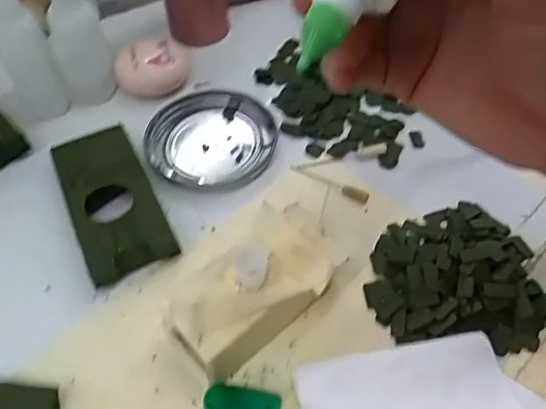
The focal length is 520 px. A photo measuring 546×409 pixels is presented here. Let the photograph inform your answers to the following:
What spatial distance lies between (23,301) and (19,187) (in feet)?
0.242

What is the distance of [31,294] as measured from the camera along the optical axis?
267mm

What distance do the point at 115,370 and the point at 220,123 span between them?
0.164 m

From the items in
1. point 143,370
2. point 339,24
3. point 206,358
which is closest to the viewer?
point 339,24

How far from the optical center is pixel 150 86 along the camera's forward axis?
0.344 m

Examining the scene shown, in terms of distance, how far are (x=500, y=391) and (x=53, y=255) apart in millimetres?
228

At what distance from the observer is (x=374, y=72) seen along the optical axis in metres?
0.203

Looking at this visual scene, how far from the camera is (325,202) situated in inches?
11.59

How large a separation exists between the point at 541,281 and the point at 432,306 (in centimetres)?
5.9

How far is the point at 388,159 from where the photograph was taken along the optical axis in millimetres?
313

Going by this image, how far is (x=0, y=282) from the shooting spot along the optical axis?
10.69 inches

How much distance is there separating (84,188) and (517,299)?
0.225 metres

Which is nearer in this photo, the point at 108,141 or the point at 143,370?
the point at 143,370

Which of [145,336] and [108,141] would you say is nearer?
[145,336]

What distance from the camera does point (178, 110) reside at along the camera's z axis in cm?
34.0

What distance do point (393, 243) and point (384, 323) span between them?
0.045 metres

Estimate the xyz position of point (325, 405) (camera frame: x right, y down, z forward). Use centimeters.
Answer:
(2.2, 8.4, 21.9)

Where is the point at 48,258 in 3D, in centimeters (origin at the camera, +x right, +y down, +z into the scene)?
(-11.9, 2.9, 27.9)

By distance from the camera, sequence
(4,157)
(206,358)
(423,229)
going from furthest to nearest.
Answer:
(4,157) > (423,229) > (206,358)

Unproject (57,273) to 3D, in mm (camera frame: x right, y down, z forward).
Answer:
(-112, 36, 273)

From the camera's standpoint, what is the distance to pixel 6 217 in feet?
0.962

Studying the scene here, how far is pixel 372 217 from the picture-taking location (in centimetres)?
28.9

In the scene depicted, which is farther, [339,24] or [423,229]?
[423,229]
